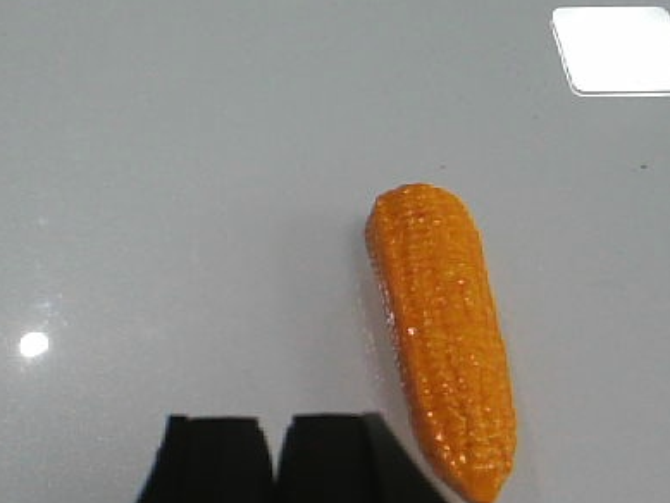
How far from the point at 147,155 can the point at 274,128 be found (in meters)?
0.068

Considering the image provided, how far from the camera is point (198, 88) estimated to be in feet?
1.492

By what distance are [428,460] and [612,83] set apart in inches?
10.10

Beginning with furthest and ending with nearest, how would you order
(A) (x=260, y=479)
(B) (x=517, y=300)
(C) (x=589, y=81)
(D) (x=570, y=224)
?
(C) (x=589, y=81) → (D) (x=570, y=224) → (B) (x=517, y=300) → (A) (x=260, y=479)

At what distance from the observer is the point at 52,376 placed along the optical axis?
34.8 centimetres

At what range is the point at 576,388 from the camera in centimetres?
36.3

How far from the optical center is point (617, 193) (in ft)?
1.405

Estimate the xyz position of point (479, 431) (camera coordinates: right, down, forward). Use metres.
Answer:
(0.051, 0.064, 0.310)

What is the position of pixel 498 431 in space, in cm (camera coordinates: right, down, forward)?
(5.8, 6.5, 31.2)

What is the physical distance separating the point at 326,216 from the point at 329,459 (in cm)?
30.5

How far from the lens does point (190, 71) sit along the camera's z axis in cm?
46.2

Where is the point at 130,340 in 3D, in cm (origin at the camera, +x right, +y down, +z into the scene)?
(-8.9, 3.8, 36.1)

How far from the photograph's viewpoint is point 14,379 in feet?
1.135

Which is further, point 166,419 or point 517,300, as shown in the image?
point 517,300

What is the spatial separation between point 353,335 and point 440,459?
78mm

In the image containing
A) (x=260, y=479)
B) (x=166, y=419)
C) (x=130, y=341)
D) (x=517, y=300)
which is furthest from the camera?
(x=517, y=300)

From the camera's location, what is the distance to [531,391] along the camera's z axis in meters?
0.361

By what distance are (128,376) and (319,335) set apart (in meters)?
0.084

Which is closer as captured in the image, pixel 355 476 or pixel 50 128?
pixel 355 476

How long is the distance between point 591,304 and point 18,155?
284 mm

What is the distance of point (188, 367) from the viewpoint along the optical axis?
1.166 feet

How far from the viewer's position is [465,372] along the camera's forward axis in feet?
1.046

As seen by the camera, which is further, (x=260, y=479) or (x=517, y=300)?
(x=517, y=300)
